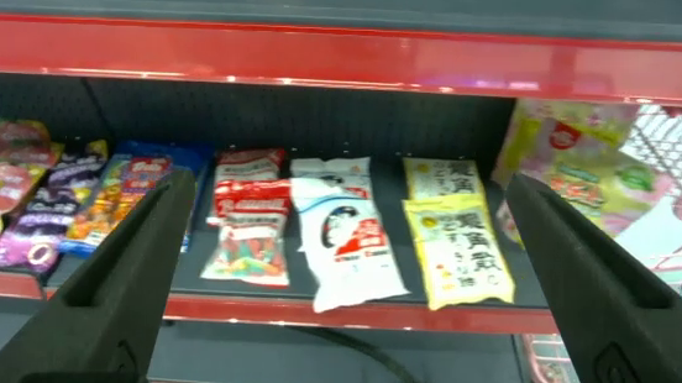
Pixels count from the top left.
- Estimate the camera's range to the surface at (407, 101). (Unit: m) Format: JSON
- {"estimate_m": 0.644}
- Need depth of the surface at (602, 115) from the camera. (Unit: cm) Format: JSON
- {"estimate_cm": 60.0}
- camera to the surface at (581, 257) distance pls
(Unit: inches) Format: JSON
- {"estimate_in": 3.7}
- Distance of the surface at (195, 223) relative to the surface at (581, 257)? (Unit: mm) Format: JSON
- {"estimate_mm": 610}
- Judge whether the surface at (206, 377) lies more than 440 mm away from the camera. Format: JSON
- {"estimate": true}
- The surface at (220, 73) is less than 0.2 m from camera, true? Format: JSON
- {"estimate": false}
